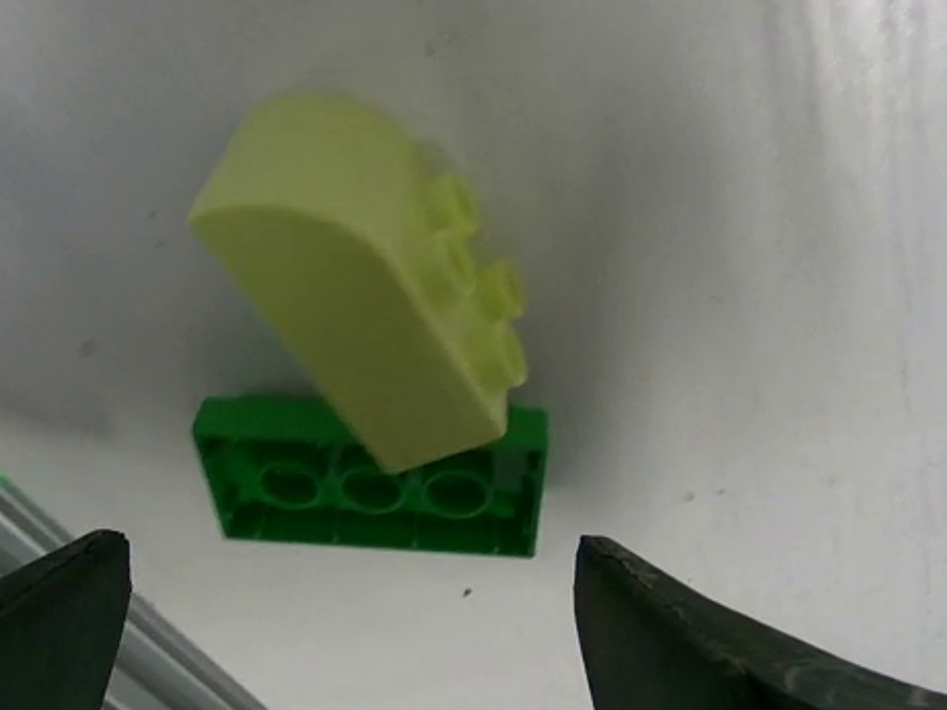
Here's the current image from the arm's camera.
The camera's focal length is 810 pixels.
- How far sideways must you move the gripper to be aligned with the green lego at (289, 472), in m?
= left by 0.012
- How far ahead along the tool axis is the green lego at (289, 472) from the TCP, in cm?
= 1.7
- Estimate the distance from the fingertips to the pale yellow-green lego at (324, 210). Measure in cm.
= 7.3
